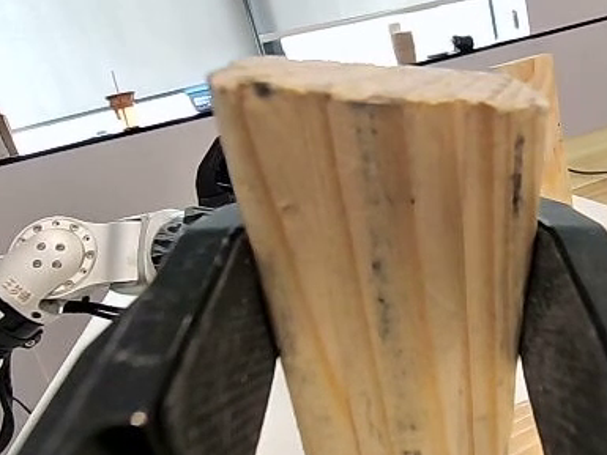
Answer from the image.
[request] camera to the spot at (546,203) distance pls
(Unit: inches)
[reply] Roughly 3.0 in.
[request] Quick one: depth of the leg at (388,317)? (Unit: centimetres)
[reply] Roughly 7.3 cm.
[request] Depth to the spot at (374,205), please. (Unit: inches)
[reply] Roughly 2.5 in.
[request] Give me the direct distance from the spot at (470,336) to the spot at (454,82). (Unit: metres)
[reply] Roughly 0.039 m.
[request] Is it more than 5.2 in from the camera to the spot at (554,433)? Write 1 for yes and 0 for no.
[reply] 0
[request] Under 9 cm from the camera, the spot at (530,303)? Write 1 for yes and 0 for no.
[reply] 1
